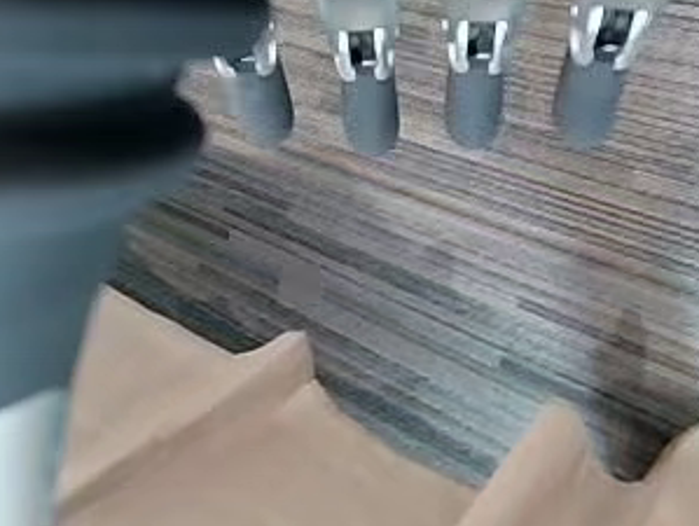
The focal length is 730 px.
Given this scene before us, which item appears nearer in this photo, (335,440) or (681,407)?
(335,440)

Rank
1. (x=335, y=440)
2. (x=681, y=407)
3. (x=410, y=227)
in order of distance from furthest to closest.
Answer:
(x=410, y=227), (x=681, y=407), (x=335, y=440)

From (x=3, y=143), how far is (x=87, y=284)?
0.019m

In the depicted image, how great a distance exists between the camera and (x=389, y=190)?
2.442 feet

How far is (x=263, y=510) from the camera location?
17.85 inches

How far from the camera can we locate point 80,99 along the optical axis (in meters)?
0.062

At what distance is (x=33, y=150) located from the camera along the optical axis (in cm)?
6.1

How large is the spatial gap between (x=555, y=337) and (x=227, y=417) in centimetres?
32.3

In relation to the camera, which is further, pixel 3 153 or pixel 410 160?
pixel 410 160

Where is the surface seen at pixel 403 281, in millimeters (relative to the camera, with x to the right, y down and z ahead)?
(55, 19, 752)

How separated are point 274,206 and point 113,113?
2.498 ft

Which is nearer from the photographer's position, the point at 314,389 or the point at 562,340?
the point at 314,389

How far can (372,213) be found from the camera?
75.9cm

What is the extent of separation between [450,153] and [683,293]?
0.792 feet

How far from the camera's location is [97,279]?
0.252ft

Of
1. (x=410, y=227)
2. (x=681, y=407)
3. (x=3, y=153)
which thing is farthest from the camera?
(x=410, y=227)

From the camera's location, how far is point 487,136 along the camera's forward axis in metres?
0.178

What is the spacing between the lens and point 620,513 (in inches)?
19.28

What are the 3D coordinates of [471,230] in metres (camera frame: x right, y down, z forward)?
(0.116, -0.031, 0.705)

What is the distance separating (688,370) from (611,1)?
1.859 ft

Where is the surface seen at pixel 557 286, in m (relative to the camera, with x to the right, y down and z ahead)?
(0.189, 0.021, 0.670)

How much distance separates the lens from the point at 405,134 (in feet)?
2.375

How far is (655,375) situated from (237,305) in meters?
0.464
